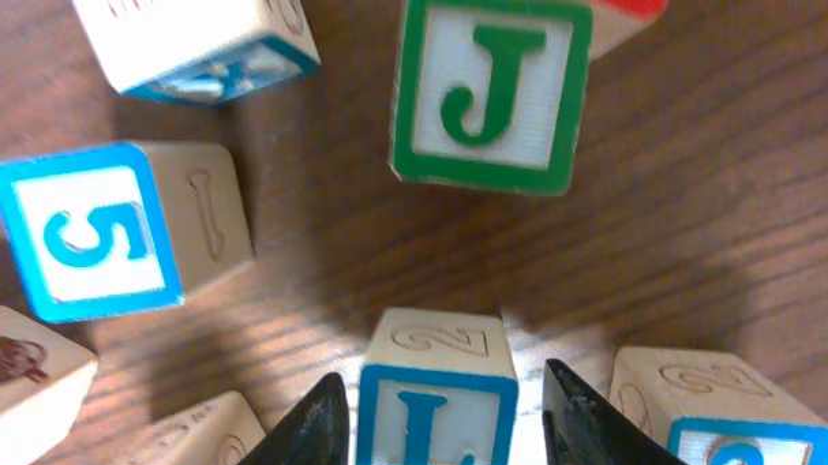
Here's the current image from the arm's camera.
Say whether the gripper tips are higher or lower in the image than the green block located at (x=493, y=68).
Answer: lower
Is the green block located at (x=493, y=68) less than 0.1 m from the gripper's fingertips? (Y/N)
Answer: Y
